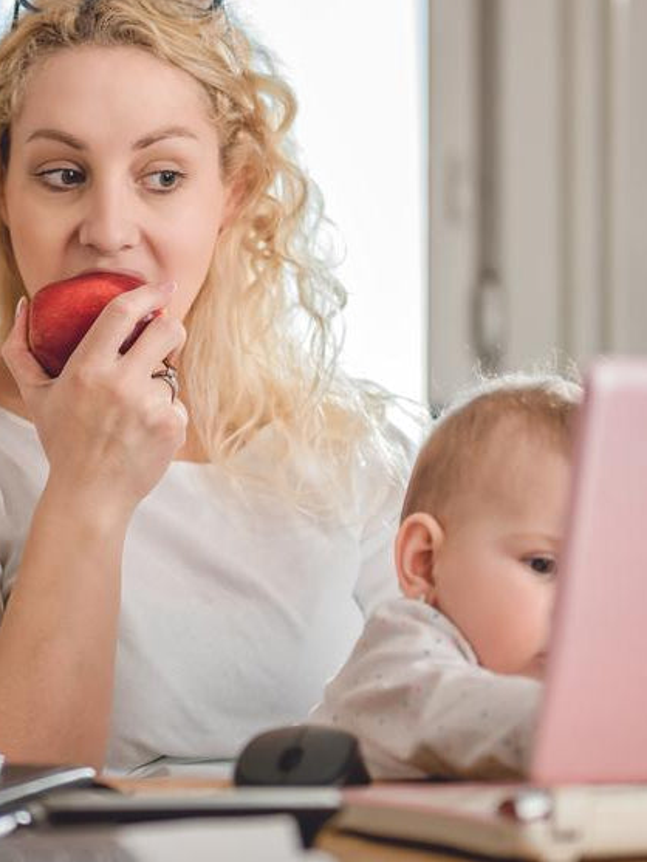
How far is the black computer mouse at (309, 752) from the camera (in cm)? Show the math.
Edge pixels: (232, 772), (368, 773)
Actual size ~ 5.3 cm
Apparent size = sqrt((368 - 232)**2 + (773 - 772)**2) = 136 px
Focal length ~ 2520 px
Distance from the camera = focal length * actual size / apparent size = 2520 * 5.3 / 136 = 98.2 cm
